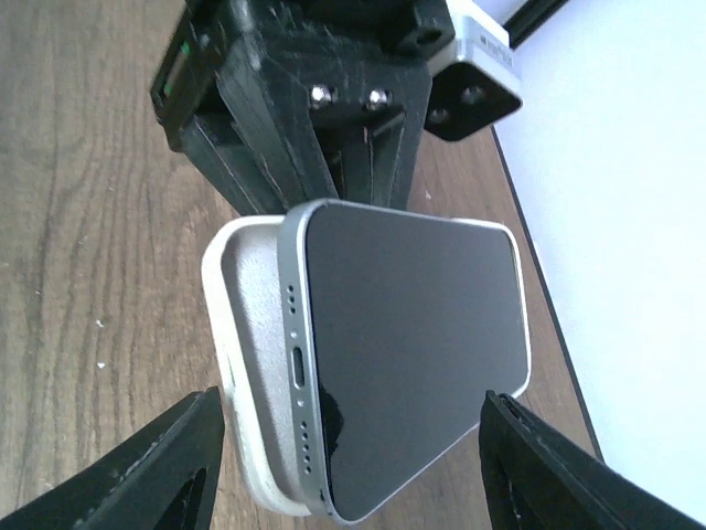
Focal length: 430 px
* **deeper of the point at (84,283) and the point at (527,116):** point at (527,116)
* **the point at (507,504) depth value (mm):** 80
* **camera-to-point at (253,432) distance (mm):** 94
